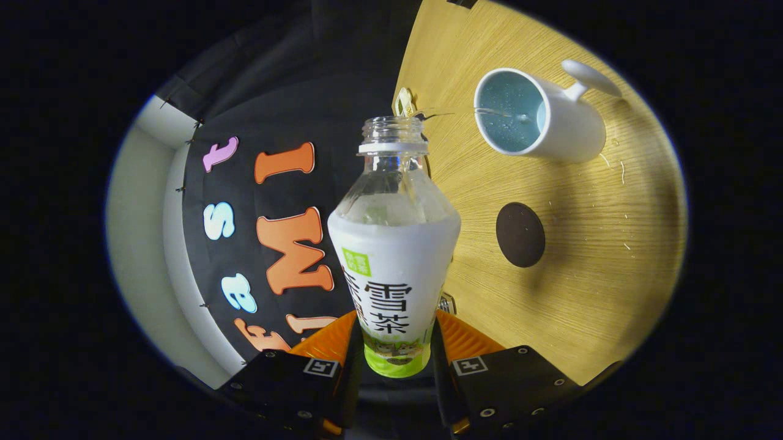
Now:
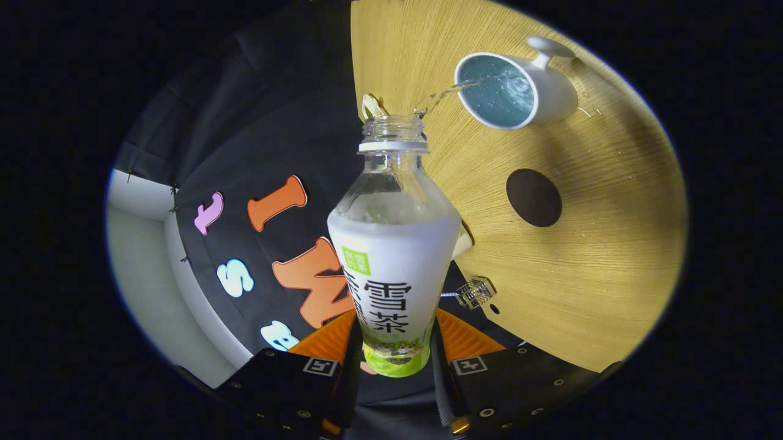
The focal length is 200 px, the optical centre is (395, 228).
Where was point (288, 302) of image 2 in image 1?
[258, 259]
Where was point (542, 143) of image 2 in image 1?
[548, 183]
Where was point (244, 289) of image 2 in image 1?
[223, 235]
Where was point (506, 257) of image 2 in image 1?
[472, 282]
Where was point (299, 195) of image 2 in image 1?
[307, 162]
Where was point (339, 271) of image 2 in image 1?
[318, 246]
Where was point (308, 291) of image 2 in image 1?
[281, 254]
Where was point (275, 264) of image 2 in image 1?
[261, 219]
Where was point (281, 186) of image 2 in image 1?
[295, 149]
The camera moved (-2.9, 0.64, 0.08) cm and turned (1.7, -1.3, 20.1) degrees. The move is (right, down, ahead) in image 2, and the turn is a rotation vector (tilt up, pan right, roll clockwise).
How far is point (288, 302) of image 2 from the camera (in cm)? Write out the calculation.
Same point in image 1: (258, 259)
Lens distortion: too large to triangulate
Estimated depth ~ 72.8 cm
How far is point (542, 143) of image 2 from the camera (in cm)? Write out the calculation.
Same point in image 1: (548, 183)
Lens distortion: too large to triangulate
Estimated depth ~ 17.4 cm
